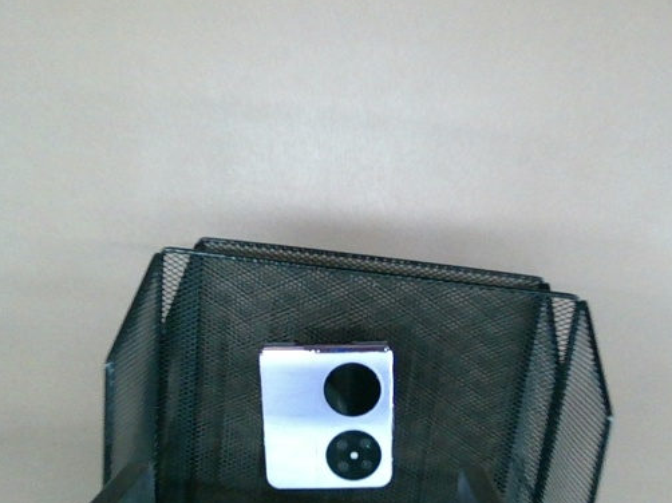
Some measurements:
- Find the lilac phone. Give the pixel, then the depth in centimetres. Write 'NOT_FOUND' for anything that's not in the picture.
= (325, 416), 29.3 cm
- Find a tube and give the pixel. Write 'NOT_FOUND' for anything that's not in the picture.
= NOT_FOUND
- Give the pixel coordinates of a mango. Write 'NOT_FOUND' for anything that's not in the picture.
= NOT_FOUND
